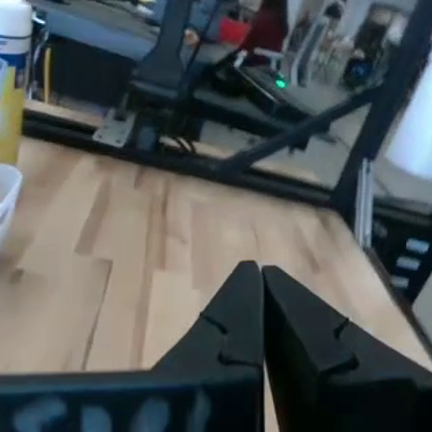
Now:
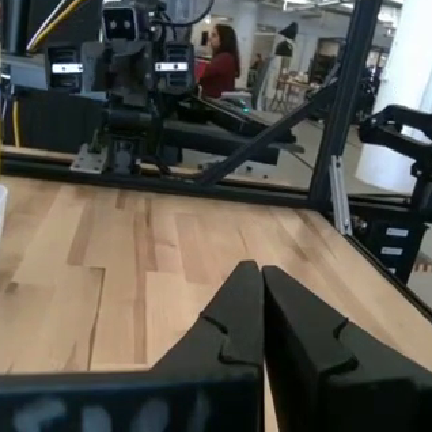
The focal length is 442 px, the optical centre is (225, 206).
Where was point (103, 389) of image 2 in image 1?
on the gripper
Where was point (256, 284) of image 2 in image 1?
on the gripper
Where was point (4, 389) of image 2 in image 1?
on the gripper
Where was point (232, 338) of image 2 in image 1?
on the gripper
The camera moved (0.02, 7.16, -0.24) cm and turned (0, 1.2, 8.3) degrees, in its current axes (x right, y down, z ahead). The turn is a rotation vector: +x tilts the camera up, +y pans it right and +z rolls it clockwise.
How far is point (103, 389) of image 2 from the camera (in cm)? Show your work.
Same point in image 1: it moves with the camera, so can't triangulate
Depth ~ 3.5 cm
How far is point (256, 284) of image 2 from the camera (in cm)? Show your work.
Same point in image 1: it moves with the camera, so can't triangulate
Depth ~ 9.2 cm
